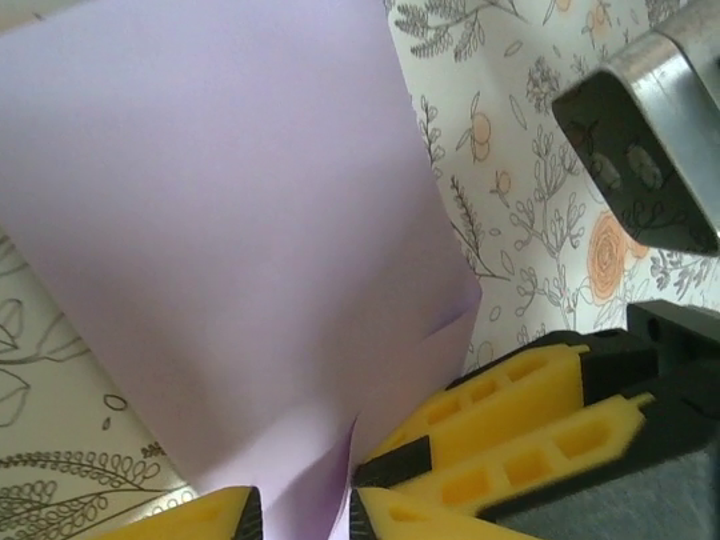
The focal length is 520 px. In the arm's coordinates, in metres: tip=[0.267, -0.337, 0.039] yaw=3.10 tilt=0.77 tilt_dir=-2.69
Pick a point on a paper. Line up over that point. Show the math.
Paper: at (214, 227)
Where the gripper would land: (238, 473)
Offset right in the image ≈ -0.005 m
Offset up in the image ≈ 0.052 m
Image right, in the arm's axes = (cos(yaw), sin(yaw)) = (cos(3.10), sin(3.10)) = (-0.999, 0.042)
Image up, in the arm's axes = (-sin(yaw), cos(yaw)) = (-0.042, -0.999)
Move = offset right × image right + offset up × image up = -0.005 × (-0.999, 0.042) + 0.052 × (-0.042, -0.999) = (0.003, -0.052) m
Target = tip + move = (0.267, -0.337) + (0.003, -0.052) = (0.270, -0.389) m
Length of the move = √(0.003² + (-0.052)²) = 0.052 m
Lined up to begin with (within 0.02 m)? 0.052 ≥ 0.02, so no
